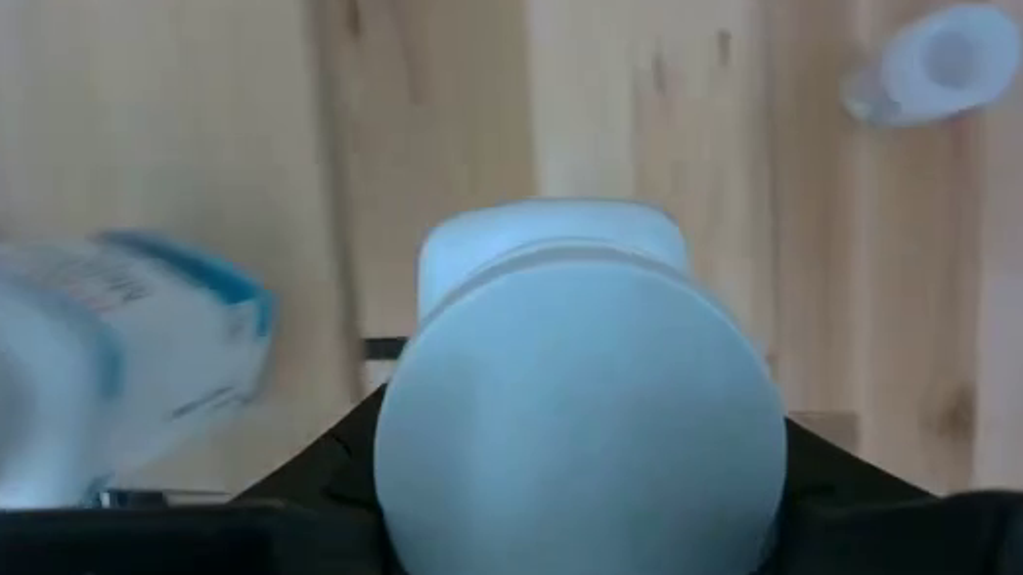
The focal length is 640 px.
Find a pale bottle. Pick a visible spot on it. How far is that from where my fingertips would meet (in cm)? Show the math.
Where the fingertips would meet: at (540, 384), depth ≈ 11.0 cm
Pale bottle: at (935, 67), depth ≈ 18.9 cm
Forward = object depth − fingertip depth = 18.9 − 11.0 = 7.9 cm
Right of the fingertips ≈ 12.7 cm
Down from the fingertips ≈ -8.1 cm
Straight-line distance = √(forward² + right² + down²) = √(7.9² + 12.7² + (-8.1)²) = 17.0 cm
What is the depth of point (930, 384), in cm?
25.8
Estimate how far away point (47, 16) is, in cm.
15.7
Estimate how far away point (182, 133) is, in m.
0.154
